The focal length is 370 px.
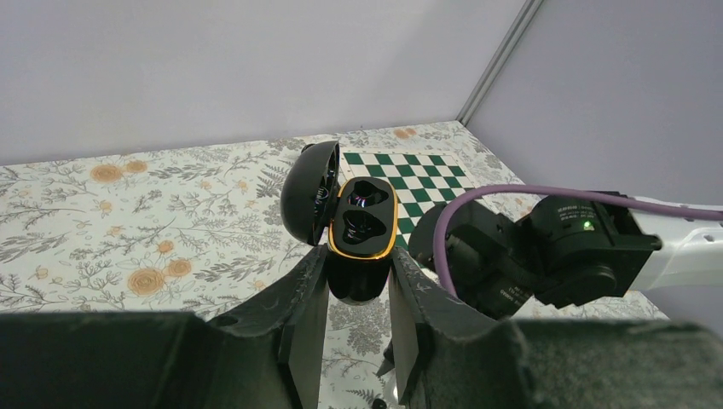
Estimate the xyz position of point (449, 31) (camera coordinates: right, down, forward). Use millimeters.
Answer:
(186, -382, 785)

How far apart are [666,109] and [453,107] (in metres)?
0.47

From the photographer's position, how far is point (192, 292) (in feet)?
1.52

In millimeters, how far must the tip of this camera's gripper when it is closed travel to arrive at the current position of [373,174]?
612

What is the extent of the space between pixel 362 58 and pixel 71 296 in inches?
23.42

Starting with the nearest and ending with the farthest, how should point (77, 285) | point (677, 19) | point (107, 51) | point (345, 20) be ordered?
1. point (77, 285)
2. point (107, 51)
3. point (345, 20)
4. point (677, 19)

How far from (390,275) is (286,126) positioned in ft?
2.15

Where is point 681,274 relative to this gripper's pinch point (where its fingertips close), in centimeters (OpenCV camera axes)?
(24.1, 3.1, 12.3)

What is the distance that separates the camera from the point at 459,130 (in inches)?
40.29

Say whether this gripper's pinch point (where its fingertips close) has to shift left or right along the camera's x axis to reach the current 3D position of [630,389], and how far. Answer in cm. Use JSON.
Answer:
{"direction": "right", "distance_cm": 2.4}

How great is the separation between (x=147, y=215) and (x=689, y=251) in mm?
597

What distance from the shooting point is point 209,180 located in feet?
1.97

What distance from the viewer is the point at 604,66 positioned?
0.78 meters

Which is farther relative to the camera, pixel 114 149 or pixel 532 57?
pixel 532 57

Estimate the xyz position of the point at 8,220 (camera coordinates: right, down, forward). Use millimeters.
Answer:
(-438, 15, 448)

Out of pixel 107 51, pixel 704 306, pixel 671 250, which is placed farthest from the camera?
pixel 704 306

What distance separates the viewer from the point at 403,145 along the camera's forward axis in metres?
0.87

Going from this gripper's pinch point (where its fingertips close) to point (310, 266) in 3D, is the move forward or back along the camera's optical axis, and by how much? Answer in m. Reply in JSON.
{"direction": "back", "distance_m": 0.034}

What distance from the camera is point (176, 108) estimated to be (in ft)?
1.90

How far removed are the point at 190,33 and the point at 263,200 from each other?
263mm

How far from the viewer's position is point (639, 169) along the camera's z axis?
2.518ft

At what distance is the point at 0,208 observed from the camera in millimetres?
455

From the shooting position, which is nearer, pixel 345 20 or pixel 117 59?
pixel 117 59

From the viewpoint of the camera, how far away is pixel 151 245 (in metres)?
0.49

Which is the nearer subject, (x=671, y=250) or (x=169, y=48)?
(x=671, y=250)

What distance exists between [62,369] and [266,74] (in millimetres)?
653

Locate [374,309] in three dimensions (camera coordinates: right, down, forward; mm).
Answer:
(17, 148, 534)
